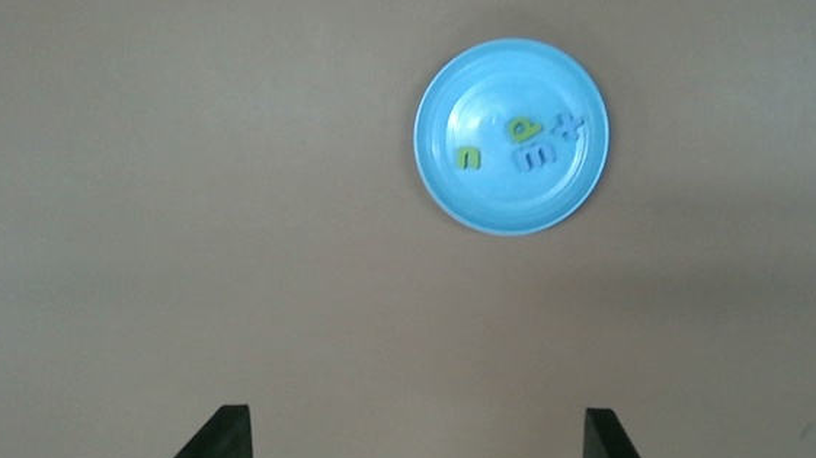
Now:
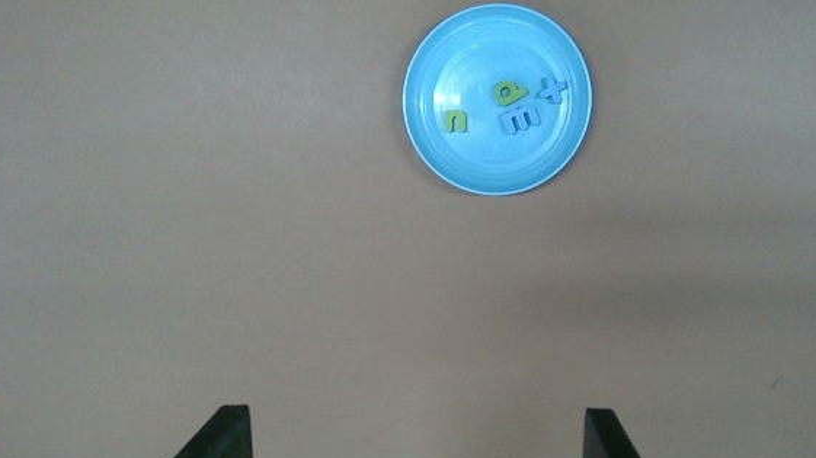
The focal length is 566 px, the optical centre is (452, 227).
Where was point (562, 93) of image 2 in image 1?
[578, 129]
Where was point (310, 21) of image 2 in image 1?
[322, 55]
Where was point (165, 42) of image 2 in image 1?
[179, 77]
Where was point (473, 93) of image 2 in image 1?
[487, 129]
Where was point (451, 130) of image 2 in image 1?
[464, 167]
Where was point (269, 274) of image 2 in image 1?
[281, 308]
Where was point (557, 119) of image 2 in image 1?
[573, 156]
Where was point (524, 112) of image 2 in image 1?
[539, 149]
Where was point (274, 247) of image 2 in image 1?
[285, 282]
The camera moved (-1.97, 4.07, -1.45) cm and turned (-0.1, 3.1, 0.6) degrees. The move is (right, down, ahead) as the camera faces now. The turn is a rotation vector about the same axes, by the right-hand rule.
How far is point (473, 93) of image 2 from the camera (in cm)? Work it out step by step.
Same point in image 1: (487, 129)
Lens distortion: small
Without the rotation = (487, 129) rotated by (0.1, -3.1, -0.6) degrees = (455, 128)
Disparity in y = 128 - 93 = 35 px
Pixels from centre = 128 - 227 = -99 px
Depth = (focal length * move down - pixels from centre * move ahead) / disparity = (566 * 4.07 - (-99) * (-1.45)) / 35 = (2303.62 - 143.55) / 35 = 2160.07 / 35 = 61.7 cm
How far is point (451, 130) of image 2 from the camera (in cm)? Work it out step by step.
Same point in image 1: (464, 167)
Lens distortion: small
Without the rotation = (464, 167) rotated by (0.1, -3.1, -0.6) degrees = (433, 166)
Disparity in y = 166 - 130 = 36 px
Pixels from centre = 166 - 227 = -61 px
Depth = (focal length * move down - pixels from centre * move ahead) / disparity = (566 * 4.07 - (-61) * (-1.45)) / 36 = (2303.62 - 88.45) / 36 = 2215.17 / 36 = 61.5 cm
